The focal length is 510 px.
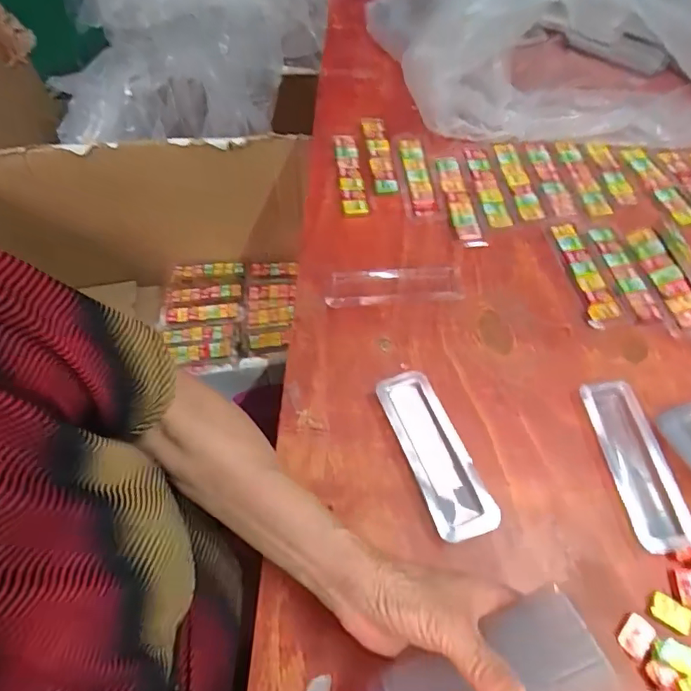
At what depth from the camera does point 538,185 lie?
0.59 m

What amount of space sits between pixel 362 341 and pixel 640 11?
17.93 inches

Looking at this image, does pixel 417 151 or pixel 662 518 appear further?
pixel 417 151

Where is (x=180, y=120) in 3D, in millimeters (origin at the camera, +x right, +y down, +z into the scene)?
(-330, -449, 1021)

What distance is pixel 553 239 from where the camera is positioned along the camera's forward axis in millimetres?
541

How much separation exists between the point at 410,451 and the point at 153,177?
584mm

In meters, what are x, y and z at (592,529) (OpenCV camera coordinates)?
(0.191, 0.143, 0.397)

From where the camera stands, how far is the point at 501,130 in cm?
60.1

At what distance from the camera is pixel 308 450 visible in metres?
0.43

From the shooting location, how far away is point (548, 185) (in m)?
0.59

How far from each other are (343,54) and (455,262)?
378 millimetres

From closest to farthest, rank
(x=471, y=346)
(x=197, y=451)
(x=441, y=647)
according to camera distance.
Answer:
(x=441, y=647)
(x=197, y=451)
(x=471, y=346)

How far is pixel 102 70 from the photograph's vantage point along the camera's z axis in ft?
3.45

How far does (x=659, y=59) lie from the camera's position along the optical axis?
0.72m

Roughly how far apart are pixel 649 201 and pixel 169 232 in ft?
2.27

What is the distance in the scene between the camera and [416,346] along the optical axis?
18.78 inches

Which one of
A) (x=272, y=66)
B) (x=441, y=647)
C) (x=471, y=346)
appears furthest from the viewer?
(x=272, y=66)

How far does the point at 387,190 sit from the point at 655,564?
1.419 ft

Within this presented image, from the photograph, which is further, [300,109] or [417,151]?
[300,109]

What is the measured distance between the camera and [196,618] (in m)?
0.35

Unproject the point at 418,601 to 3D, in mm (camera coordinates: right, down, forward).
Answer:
(41, 143, 287)

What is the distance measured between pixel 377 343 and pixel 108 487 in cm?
26.5

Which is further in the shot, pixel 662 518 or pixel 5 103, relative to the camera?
pixel 5 103
